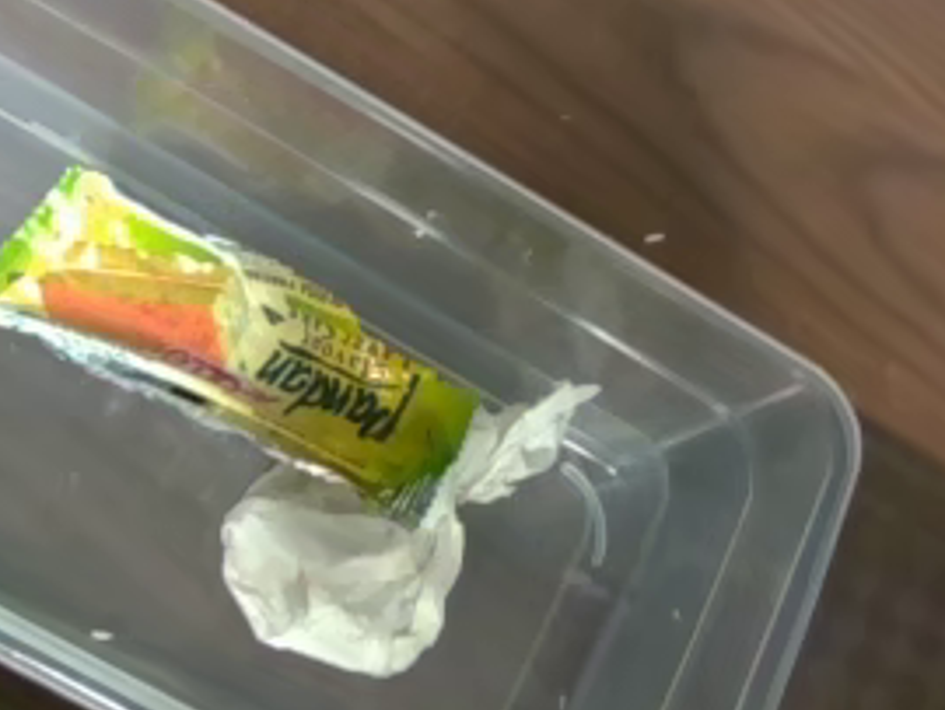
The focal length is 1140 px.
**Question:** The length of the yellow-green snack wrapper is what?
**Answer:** 0.134 m.

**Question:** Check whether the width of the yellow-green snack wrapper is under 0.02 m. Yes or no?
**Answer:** No.

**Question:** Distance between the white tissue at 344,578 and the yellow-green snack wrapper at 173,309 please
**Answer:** 0.085 m.

